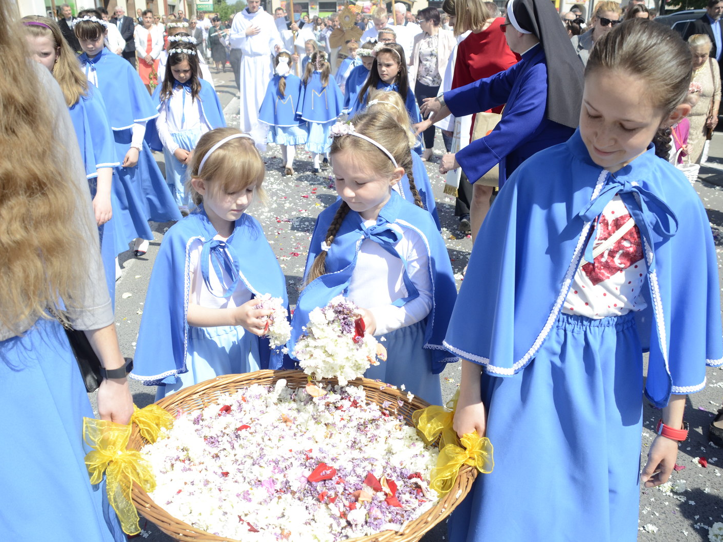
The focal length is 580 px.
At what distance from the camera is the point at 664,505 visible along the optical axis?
9.52 feet

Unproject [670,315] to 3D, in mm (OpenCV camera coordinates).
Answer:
(934, 135, 1775)

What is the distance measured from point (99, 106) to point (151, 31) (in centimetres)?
1171

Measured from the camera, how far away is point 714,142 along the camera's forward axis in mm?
11142

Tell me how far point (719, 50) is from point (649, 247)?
9571 millimetres

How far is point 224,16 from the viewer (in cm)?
5839

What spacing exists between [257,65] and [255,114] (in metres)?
0.90

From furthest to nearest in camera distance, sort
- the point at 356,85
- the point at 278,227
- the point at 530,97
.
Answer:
1. the point at 356,85
2. the point at 278,227
3. the point at 530,97

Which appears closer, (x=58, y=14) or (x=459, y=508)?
(x=459, y=508)

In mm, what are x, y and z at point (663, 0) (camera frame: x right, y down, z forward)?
(10010, -8953, 19444)

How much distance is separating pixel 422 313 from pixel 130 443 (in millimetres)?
1280

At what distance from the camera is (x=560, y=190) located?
5.66ft

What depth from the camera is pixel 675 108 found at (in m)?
1.59

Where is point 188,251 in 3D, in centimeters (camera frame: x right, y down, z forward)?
(-78, -9, 261)

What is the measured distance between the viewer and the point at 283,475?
2.17 meters

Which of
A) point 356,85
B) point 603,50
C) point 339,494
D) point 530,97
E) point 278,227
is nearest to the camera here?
point 603,50

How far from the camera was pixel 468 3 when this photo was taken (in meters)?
5.63

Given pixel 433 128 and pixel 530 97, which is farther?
pixel 433 128

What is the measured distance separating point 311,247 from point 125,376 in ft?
4.08

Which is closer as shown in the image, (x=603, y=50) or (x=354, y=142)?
(x=603, y=50)

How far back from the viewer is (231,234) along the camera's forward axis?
2.80 m

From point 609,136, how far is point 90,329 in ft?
5.03

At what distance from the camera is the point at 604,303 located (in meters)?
1.78
